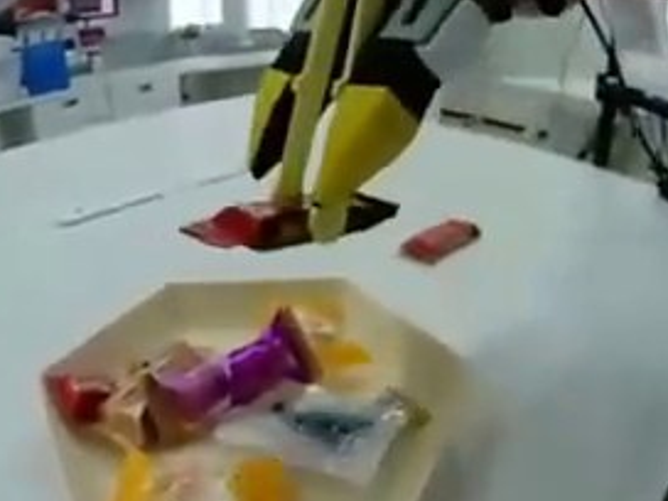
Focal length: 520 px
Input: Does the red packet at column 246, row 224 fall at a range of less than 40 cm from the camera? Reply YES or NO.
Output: YES
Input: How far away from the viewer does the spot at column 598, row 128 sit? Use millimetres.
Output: Maybe 934 mm.
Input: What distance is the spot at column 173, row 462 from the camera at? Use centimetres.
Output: The camera is 21 cm from the spot at column 173, row 462.
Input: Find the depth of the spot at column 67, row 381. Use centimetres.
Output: I'd estimate 24 cm.
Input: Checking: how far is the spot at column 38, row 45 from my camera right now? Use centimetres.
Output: It's about 215 cm away.
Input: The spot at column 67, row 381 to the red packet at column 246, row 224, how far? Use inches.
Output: It comes to 5 in.
